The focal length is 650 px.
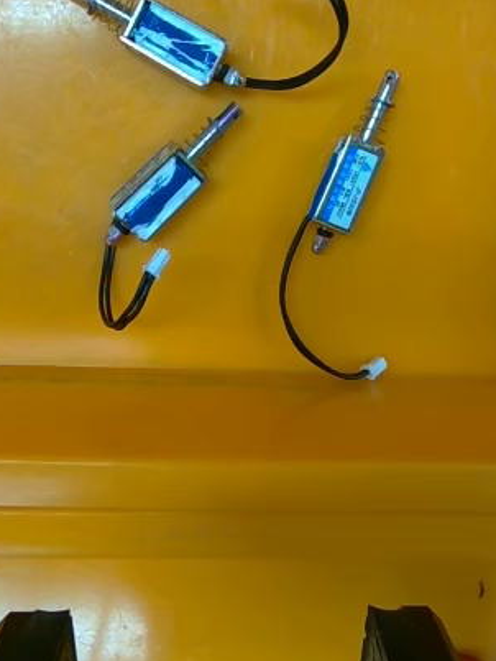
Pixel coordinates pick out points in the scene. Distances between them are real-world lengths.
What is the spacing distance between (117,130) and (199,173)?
0.106 feet

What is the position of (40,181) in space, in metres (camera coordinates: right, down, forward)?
(-0.070, -0.050, 0.214)

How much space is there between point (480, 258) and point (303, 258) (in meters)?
0.063

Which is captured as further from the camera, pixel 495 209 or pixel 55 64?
pixel 495 209

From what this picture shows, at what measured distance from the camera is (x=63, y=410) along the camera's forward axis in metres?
0.201

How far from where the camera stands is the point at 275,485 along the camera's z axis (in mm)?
177

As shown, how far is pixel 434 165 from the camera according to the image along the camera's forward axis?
222 mm

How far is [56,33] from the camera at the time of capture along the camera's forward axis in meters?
0.203

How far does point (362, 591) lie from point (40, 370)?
0.153m

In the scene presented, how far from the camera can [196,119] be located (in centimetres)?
21.3

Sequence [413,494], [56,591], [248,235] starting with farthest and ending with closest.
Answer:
1. [56,591]
2. [248,235]
3. [413,494]

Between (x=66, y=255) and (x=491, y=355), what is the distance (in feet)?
0.516

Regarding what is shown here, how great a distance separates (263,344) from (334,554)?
0.079 meters

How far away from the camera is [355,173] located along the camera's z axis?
0.208 metres

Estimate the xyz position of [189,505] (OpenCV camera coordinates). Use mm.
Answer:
(-16, 48, 176)

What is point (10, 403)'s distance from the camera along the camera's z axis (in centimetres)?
20.3

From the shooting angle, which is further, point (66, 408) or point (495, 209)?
point (495, 209)

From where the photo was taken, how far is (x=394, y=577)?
0.260 metres

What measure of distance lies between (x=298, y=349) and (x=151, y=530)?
0.271 feet

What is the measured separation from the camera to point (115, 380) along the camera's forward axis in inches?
8.90

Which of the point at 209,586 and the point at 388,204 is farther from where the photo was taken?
the point at 209,586

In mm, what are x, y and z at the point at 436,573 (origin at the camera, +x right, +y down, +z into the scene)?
(75, 97, 260)

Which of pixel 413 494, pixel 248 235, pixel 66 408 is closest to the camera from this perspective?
pixel 413 494
